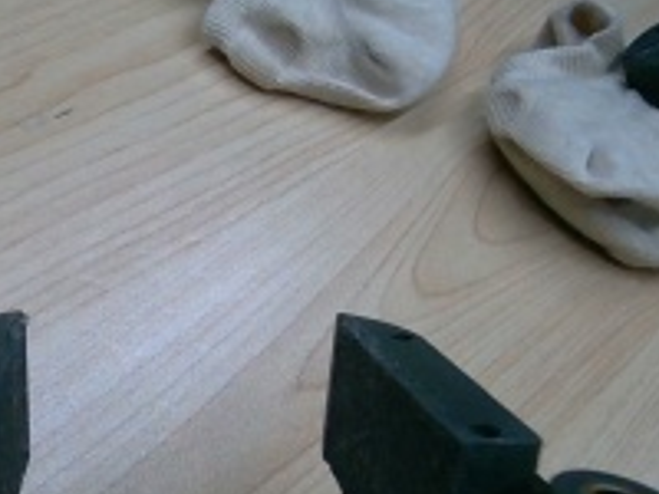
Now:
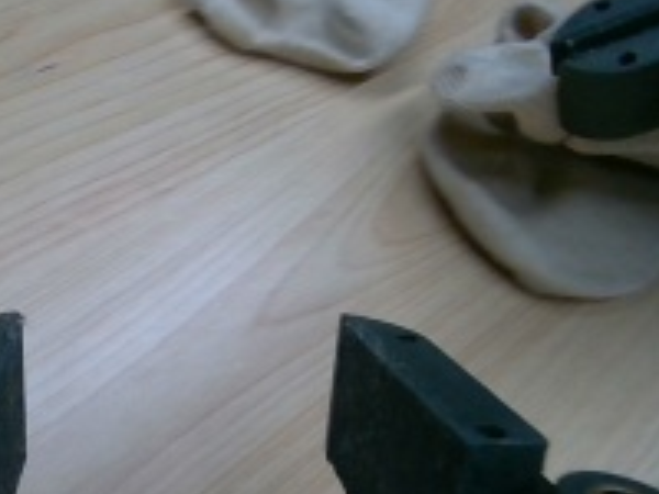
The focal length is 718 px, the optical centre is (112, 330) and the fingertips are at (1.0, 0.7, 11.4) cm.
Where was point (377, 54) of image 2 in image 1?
[407, 92]
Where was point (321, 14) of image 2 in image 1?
[347, 51]
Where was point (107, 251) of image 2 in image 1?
[136, 312]
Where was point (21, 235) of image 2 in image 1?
[45, 296]
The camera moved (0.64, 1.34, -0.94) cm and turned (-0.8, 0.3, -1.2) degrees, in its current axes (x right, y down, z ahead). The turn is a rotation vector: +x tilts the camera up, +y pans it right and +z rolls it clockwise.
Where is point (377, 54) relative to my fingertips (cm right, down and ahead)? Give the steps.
Match in image 1: (407, 92)
Lens distortion: small
With the camera's turn undone = (407, 92) rotated by (0.8, -0.3, 1.2) degrees = (409, 88)
Parallax in y = 88 - 54 = 34 px
Pixels from centre = 88 - 330 = -242 px
Depth = (focal length × move down - pixels from centre × move ahead) / parallax = (718 × 1.34 - (-242) × (-0.94)) / 34 = (962.12 - 227.48) / 34 = 734.64 / 34 = 21.6 cm
Right of the camera = (x - centre x) × depth / focal length = (377 - 112) × 21.6 / 718 = 8.0 cm
Down from the camera = (y - centre y) × depth / focal length = (54 - 330) × 21.6 / 718 = -8.3 cm
Offset = (right, down, depth) - fingertips = (8.0, -8.3, 21.6) - (1.0, 0.7, 11.4) = (7.0, -9.0, 10.2) cm
Between the fingers? no
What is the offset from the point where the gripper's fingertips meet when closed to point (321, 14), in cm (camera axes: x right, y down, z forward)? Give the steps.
Match in image 1: (347, 51)
Lens distortion: small
With the camera's turn undone = (347, 51) rotated by (0.8, -0.3, 1.2) degrees = (350, 45)
Parallax in y = 45 - 14 = 31 px
Pixels from centre = 45 - 330 = -285 px
Depth = (focal length × move down - pixels from centre × move ahead) / parallax = (718 × 1.34 - (-285) × (-0.94)) / 31 = (962.12 - 267.9) / 31 = 694.22 / 31 = 22.4 cm
Right of the camera = (x - centre x) × depth / focal length = (321 - 112) × 22.4 / 718 = 6.5 cm
Down from the camera = (y - centre y) × depth / focal length = (14 - 330) × 22.4 / 718 = -9.9 cm
Offset = (right, down, depth) - fingertips = (6.5, -9.9, 22.4) - (1.0, 0.7, 11.4) = (5.5, -10.6, 11.0) cm
Between the fingers? no
